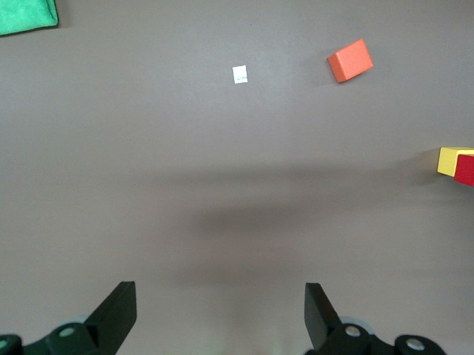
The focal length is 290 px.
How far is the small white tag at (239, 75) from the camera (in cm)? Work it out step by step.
Actual size ≈ 3.2 cm
Endpoints: (238, 65), (241, 83)
Size in the image = √((241 − 238)² + (83 − 65)²) = 18 px
Depth = focal length × actual size / size in the image = 290 × 3.2 / 18 = 51.6 cm
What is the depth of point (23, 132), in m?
0.56
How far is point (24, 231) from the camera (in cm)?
60.6
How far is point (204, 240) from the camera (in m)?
0.60
